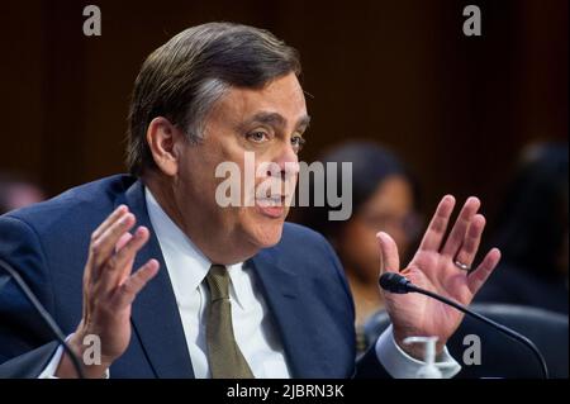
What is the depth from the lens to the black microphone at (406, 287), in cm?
466.4
